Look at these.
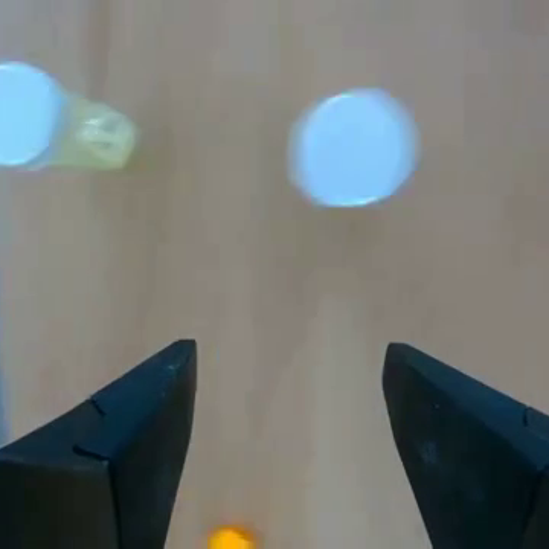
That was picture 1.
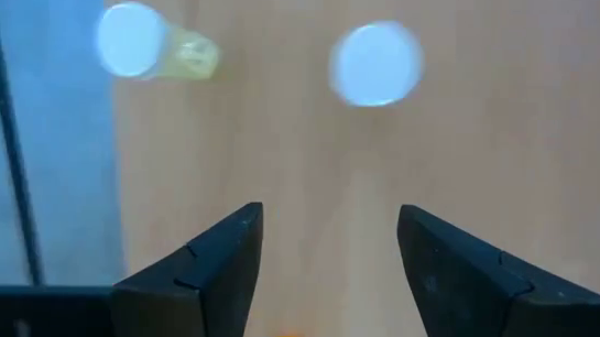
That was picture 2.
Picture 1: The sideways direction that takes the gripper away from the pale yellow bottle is right.
